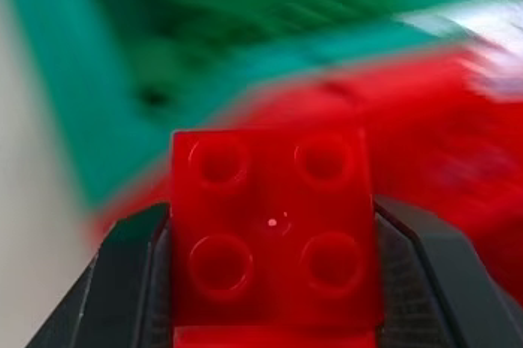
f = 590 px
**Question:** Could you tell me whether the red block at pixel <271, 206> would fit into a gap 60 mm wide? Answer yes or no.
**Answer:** Yes

